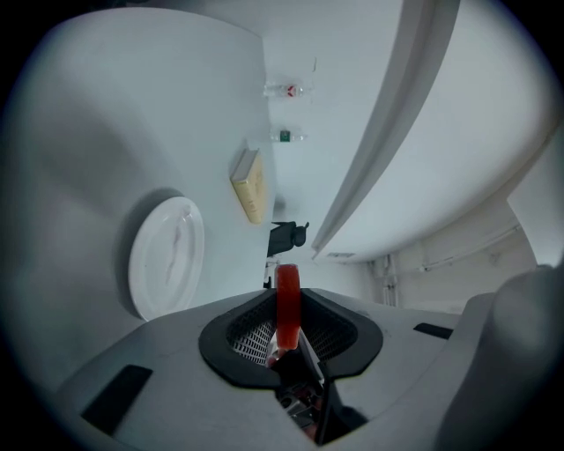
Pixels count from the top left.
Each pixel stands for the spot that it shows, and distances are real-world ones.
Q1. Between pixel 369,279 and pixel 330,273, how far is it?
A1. 110.6 cm

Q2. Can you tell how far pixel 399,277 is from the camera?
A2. 204.4 cm

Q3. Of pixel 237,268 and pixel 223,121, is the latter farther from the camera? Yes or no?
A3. no

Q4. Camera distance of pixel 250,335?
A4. 6.8 cm

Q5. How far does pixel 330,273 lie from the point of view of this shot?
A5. 311.5 cm

